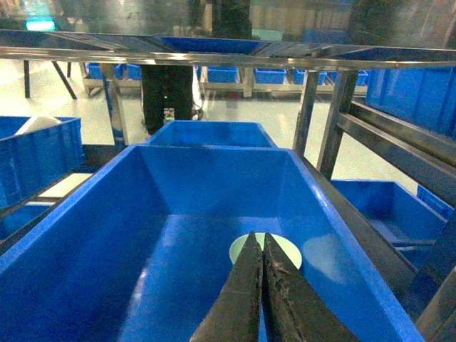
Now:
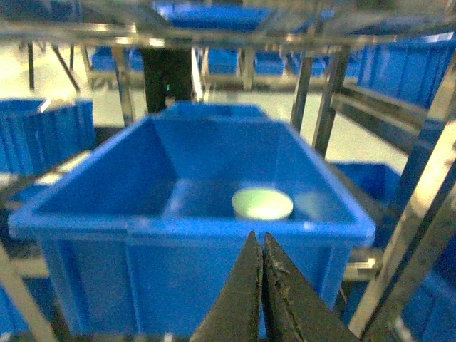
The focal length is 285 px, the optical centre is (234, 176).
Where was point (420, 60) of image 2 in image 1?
[441, 79]
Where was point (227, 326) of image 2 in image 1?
on the gripper
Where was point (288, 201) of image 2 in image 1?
[295, 249]
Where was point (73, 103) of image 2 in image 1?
[57, 122]
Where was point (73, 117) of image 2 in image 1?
[57, 137]
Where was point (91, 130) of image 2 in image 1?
[79, 149]
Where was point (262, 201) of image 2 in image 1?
hidden
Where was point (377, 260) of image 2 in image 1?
hidden
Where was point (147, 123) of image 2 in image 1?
[134, 152]
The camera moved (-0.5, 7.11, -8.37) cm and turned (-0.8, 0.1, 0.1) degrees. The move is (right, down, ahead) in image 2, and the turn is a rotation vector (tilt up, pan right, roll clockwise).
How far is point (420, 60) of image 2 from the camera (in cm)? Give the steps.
Same point in image 1: (441, 79)
Lens distortion: small
Without the rotation = (441, 79) rotated by (0.8, -0.1, -0.1) degrees = (441, 74)
Shift in x = 441 - 420 = 21 px
Pixels from centre = 441 - 234 = 207 px
Depth = (focal length × move right - pixels from centre × move ahead) / shift = (285 × (-0.5) - 207 × (-8.37)) / 21 = (-142.5 - (-1732.59)) / 21 = 1590.09 / 21 = 75.7 cm
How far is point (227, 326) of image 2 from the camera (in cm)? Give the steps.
Same point in image 1: it moves with the camera, so can't triangulate
Depth ≈ 6.1 cm
